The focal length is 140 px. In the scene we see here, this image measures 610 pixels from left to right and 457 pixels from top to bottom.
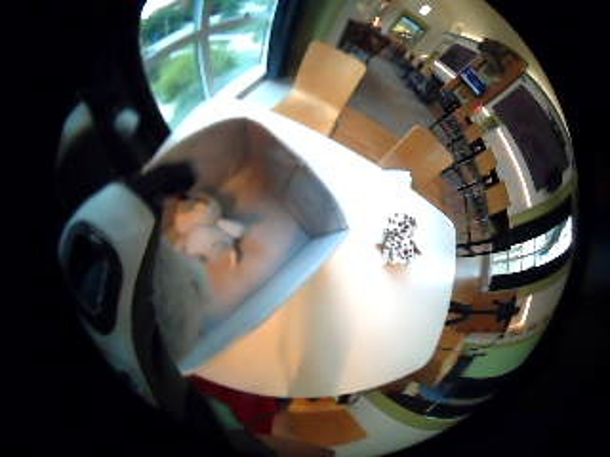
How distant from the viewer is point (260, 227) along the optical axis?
291 mm

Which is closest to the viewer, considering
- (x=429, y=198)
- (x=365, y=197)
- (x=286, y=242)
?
(x=286, y=242)

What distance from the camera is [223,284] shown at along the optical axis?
0.792 feet

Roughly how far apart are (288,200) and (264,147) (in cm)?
11.2

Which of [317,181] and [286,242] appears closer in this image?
[317,181]

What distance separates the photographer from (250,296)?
0.244m

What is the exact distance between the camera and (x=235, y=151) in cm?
23.4

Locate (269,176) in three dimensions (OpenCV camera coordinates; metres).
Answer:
(-0.080, -0.087, 0.274)

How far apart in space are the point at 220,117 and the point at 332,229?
46.9cm

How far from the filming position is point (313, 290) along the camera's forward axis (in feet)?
1.012

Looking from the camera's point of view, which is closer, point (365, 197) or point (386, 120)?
point (365, 197)

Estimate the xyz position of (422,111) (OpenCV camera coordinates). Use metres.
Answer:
(1.859, -1.796, 1.565)

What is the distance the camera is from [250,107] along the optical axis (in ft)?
1.222

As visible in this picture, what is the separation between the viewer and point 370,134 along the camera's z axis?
161.6 centimetres

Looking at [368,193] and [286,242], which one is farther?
[368,193]

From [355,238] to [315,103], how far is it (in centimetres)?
96.6

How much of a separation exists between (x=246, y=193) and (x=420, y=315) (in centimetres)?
67.1

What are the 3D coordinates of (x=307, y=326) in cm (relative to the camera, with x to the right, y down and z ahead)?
(-0.5, 24.9, 28.4)

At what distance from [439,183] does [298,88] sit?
2.382 meters

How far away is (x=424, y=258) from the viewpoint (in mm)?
418

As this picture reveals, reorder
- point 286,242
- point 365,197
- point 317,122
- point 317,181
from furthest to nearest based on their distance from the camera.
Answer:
point 317,122
point 365,197
point 286,242
point 317,181

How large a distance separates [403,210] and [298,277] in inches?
17.49

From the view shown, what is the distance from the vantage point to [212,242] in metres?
0.195
